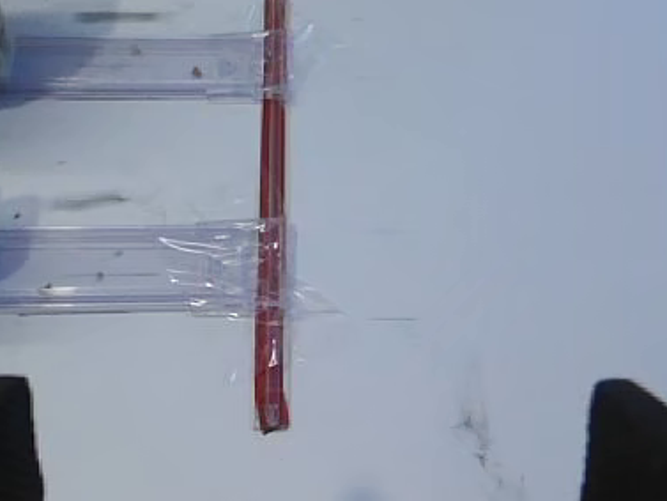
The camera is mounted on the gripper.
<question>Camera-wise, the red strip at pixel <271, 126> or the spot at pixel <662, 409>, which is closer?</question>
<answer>The spot at pixel <662, 409></answer>
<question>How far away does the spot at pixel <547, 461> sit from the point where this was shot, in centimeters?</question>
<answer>About 30.1 centimetres</answer>
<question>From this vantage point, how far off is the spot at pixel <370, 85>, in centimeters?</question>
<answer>About 39.5 centimetres</answer>
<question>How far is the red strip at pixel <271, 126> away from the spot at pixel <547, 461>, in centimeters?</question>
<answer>About 17.9 centimetres</answer>
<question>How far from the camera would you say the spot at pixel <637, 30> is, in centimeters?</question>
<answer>About 41.9 centimetres</answer>
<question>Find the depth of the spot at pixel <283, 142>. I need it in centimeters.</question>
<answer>About 37.5 centimetres</answer>
